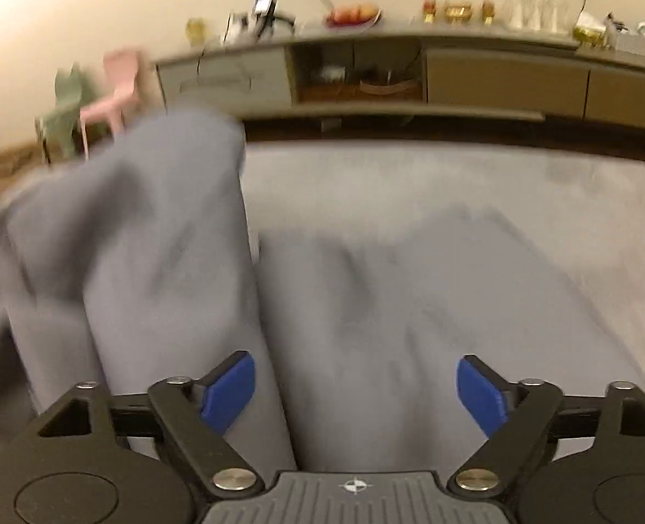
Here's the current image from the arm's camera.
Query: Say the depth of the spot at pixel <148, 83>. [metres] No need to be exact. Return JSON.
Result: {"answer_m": 1.9}
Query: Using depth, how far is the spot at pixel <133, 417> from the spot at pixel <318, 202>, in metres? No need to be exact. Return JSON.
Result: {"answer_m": 0.3}
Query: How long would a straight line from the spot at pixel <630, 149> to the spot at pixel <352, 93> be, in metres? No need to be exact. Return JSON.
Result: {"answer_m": 1.1}
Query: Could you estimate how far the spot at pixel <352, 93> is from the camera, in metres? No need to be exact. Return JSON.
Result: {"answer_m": 1.4}
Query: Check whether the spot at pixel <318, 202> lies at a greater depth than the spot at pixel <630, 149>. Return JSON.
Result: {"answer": false}
